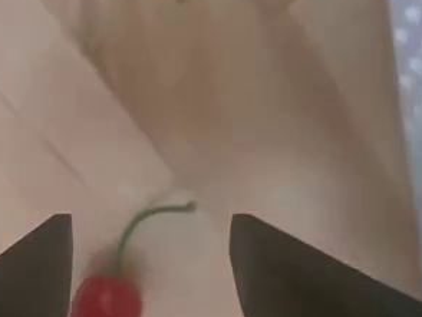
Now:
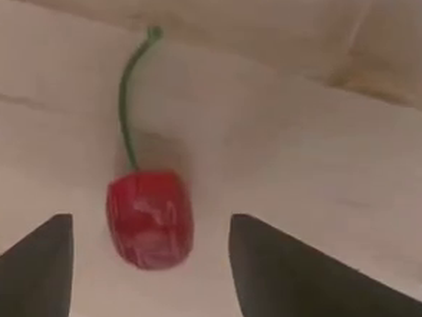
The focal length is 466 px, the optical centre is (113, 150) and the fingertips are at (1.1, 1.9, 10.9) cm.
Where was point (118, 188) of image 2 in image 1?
[94, 284]
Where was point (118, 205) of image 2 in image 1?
[90, 297]
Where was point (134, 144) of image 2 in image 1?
[125, 250]
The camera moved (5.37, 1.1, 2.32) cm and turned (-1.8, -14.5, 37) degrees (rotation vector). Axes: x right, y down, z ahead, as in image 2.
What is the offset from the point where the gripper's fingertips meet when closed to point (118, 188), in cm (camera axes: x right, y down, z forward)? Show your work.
Same point in image 1: (94, 284)
Lens distortion: small
Without the rotation = (94, 284) rotated by (1.8, 14.5, -37) degrees = (289, 221)
Shift in x = 289 − 118 = 171 px
Pixels from centre = 289 − 113 = 176 px
Depth = (focal length × move right − pixels from centre × move ahead) / shift = (466 × 5.37 − 176 × 2.32) / 171 = (2502.42 − 408.32) / 171 = 2094.1 / 171 = 12.2 cm
Right of the camera = (x − centre x) × depth / focal length = (118 − 113) × 12.2 / 466 = 0.1 cm
Down from the camera = (y − centre y) × depth / focal length = (188 − 150) × 12.2 / 466 = 1.0 cm
From the fingertips = (right, down, depth) − fingertips = (0.1, 1.0, 12.2) − (1.1, 1.9, 10.9) = (-1.0, -0.9, 1.3) cm
If I closed now, would that point be between the fingertips? no
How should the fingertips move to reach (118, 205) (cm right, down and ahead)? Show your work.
Same point in image 1: (90, 297)
Lens distortion: small
Without the rotation = (90, 297) rotated by (1.8, 14.5, -37) degrees = (294, 234)
Shift in x = 294 − 118 = 176 px
Pixels from centre = 294 − 113 = 181 px
Depth = (focal length × move right − pixels from centre × move ahead) / shift = (466 × 5.37 − 181 × 2.32) / 176 = (2502.42 − 419.92) / 176 = 2082.5 / 176 = 11.8 cm
Right of the camera = (x − centre x) × depth / focal length = (118 − 113) × 11.8 / 466 = 0.1 cm
Down from the camera = (y − centre y) × depth / focal length = (205 − 150) × 11.8 / 466 = 1.4 cm
From the fingertips = (right, down, depth) − fingertips = (0.1, 1.4, 11.8) − (1.1, 1.9, 10.9) = (-1.0, -0.5, 0.9) cm
If I closed now, would that point be between the fingertips? maybe
